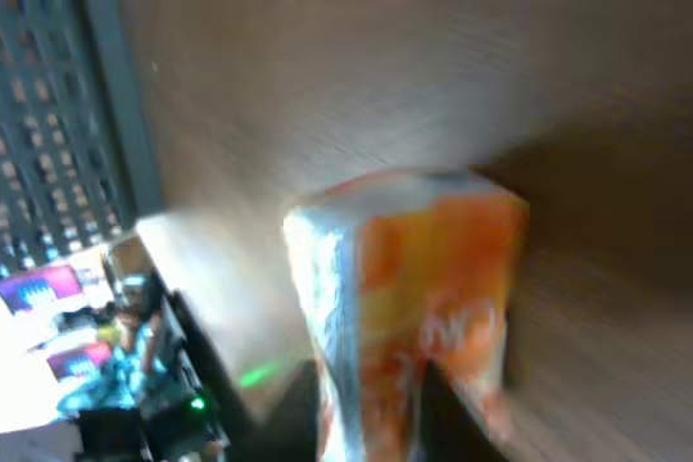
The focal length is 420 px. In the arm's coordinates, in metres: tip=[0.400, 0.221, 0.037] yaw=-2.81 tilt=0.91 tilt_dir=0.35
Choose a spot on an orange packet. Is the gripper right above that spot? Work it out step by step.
Orange packet: at (419, 295)
Spot straight below the gripper: (490, 307)
Error right in the image ≈ 0.007 m (as if seen from straight overhead; perspective puts the point's pixel left of the landing spot)
Error up in the image ≈ 0.024 m
Image right, in the arm's axes = (cos(yaw), sin(yaw)) = (cos(-2.81), sin(-2.81)) = (-0.946, -0.326)
Image up, in the arm's axes = (-sin(yaw), cos(yaw)) = (0.326, -0.946)
Move = error right * image right + error up * image up = 0.007 * (-0.946, -0.326) + 0.024 * (0.326, -0.946) = (0.001, -0.025) m
Target = tip + move = (0.400, 0.221) + (0.001, -0.025) = (0.401, 0.196) m
Length of the move = sqrt(0.001^2 + (-0.025)^2) = 0.025 m
Lined up (within 0.02 m)? 0.025 >= 0.02, so no
